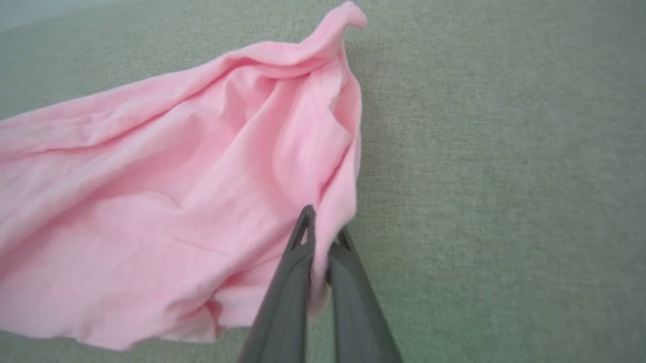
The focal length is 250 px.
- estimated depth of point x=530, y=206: 120 millimetres
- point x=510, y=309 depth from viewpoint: 107 millimetres
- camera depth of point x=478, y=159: 132 millimetres
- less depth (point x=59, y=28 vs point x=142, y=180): point x=142, y=180
